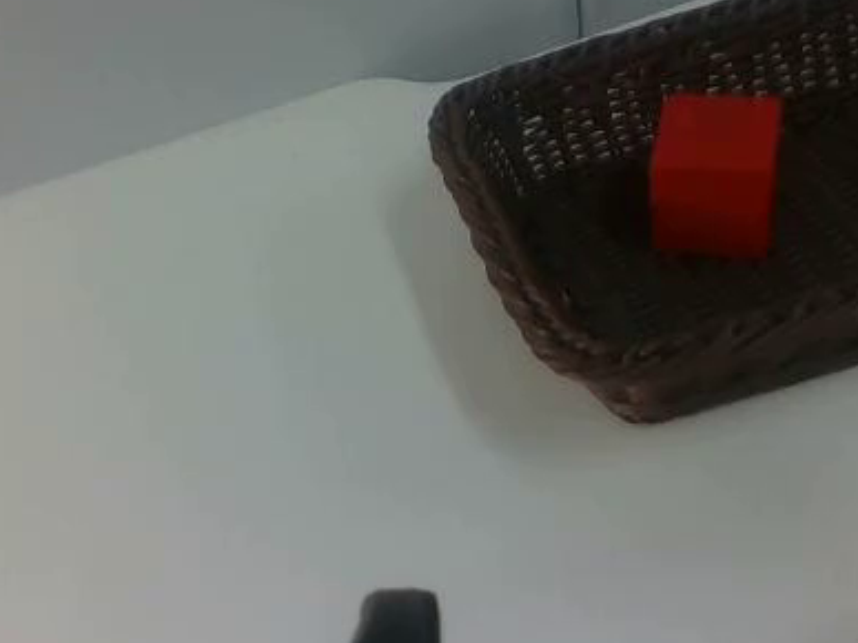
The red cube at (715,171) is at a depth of 55.3 cm.
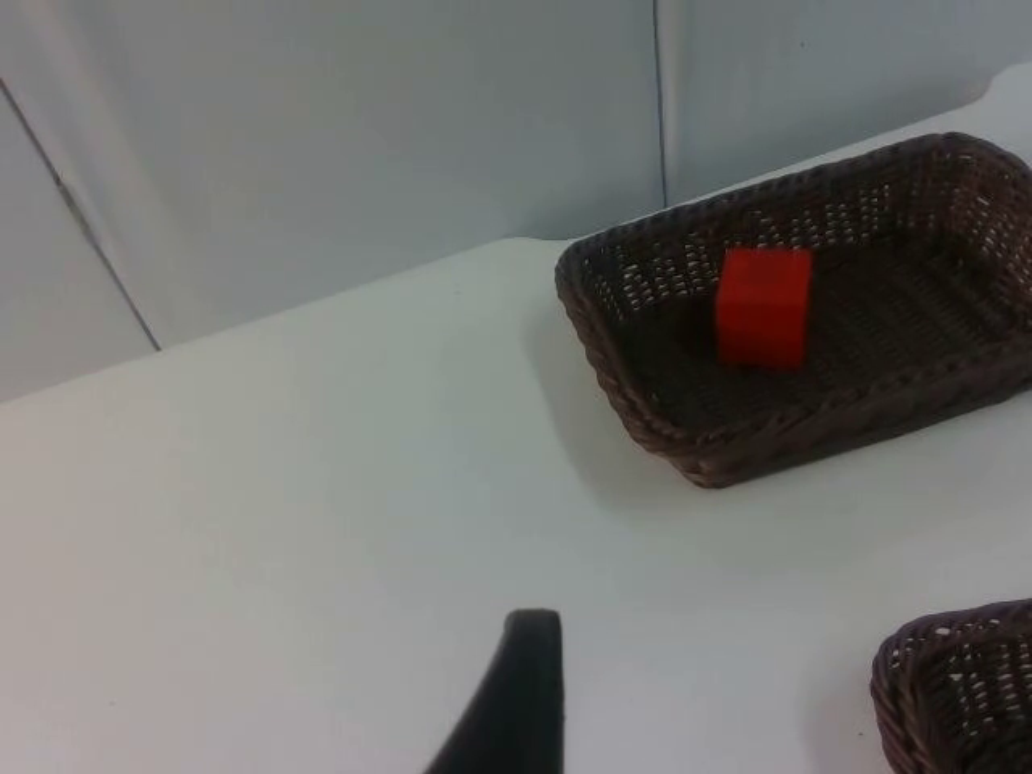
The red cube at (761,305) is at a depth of 55.3 cm.
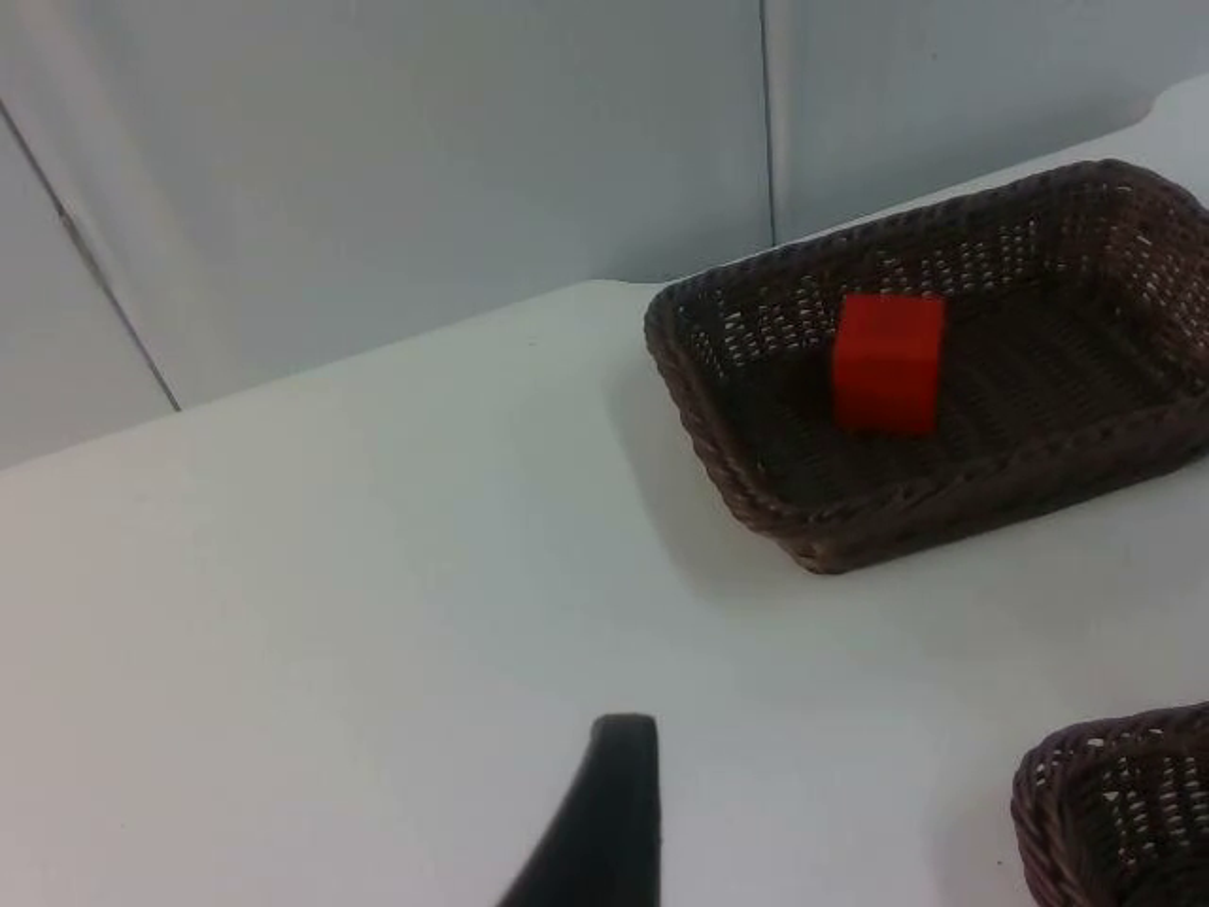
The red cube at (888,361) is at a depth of 55.4 cm.
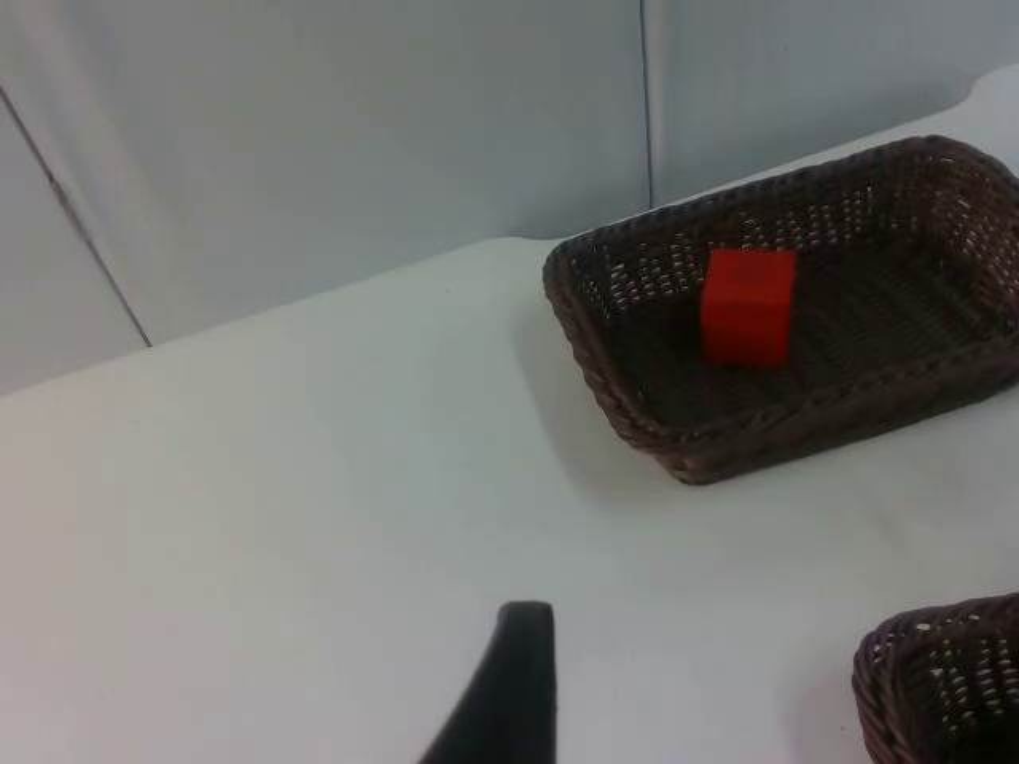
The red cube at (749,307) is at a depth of 55.5 cm.
